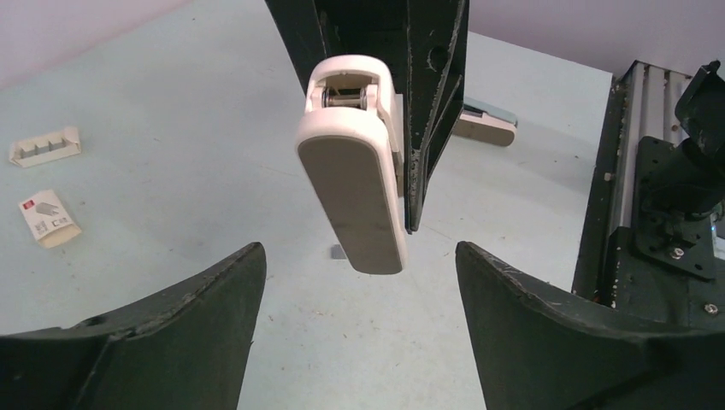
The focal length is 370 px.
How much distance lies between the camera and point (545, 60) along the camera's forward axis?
586 millimetres

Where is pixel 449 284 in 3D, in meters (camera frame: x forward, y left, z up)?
(0.330, -0.076, -0.071)

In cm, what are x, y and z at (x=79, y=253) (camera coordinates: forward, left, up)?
(32.9, 25.8, -4.2)

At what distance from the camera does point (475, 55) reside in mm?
585

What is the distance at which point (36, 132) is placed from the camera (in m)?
0.423

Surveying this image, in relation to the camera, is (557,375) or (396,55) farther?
(396,55)

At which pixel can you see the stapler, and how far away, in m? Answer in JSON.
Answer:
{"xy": [355, 180], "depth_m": 0.120}

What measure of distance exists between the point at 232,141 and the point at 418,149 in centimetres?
32.9

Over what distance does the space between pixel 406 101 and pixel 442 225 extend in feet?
0.774

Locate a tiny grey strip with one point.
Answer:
(337, 253)

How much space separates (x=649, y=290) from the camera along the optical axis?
0.333m

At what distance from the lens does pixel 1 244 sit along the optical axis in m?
0.331

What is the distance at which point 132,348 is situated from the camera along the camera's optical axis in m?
0.064

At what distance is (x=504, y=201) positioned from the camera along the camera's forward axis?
0.395 m

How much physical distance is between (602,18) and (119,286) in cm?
74.1

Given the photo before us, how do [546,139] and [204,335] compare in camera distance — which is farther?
[546,139]

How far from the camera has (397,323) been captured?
305mm

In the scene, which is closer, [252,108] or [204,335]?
[204,335]

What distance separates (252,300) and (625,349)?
112mm
